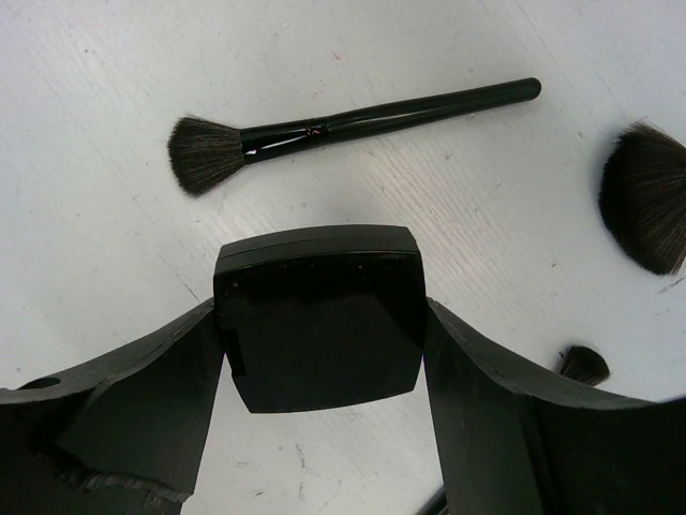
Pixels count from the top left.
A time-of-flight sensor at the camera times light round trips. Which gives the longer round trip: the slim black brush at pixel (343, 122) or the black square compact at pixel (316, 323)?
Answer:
the slim black brush
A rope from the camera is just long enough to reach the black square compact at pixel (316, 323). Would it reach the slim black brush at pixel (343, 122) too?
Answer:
no
